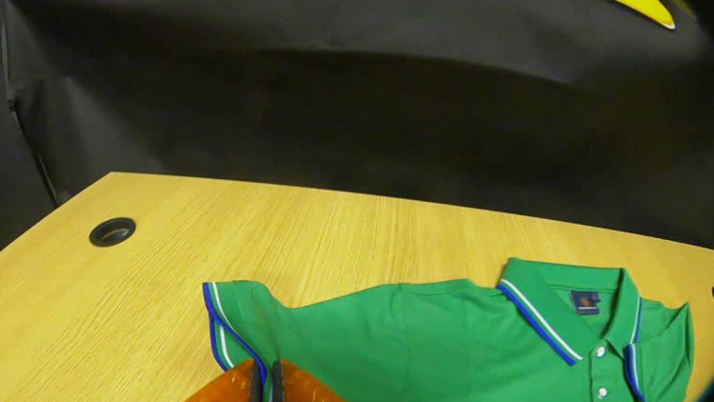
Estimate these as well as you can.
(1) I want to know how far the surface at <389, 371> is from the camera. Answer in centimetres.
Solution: 15.3 centimetres.
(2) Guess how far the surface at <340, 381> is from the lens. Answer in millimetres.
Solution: 141 millimetres.
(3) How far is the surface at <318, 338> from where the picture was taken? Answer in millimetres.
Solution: 166 millimetres.
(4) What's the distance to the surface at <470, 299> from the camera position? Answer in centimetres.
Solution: 21.5 centimetres.
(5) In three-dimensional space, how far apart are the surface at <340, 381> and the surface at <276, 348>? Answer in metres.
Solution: 0.044 metres.
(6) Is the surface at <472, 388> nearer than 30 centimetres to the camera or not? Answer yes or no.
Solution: Yes.
